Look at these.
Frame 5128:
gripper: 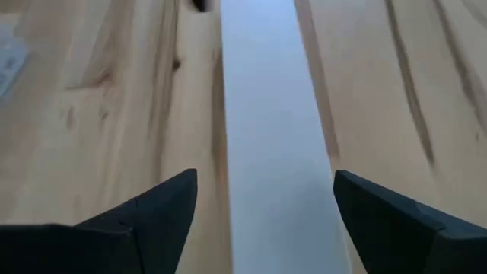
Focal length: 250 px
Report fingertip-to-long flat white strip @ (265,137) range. 41mm
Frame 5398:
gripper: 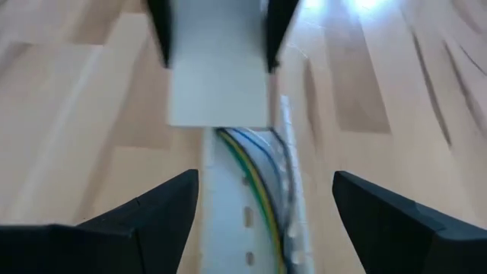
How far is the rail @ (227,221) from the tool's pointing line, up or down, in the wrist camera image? 58mm down
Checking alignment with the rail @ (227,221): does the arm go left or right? Left
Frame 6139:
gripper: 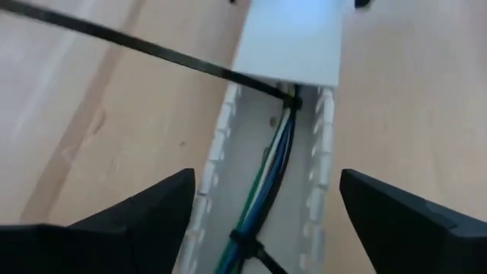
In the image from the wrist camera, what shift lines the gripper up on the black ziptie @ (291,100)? 21mm right / 23mm up
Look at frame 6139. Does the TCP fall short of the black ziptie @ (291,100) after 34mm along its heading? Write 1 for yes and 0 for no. 1
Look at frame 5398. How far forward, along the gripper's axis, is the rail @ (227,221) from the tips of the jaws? 47mm
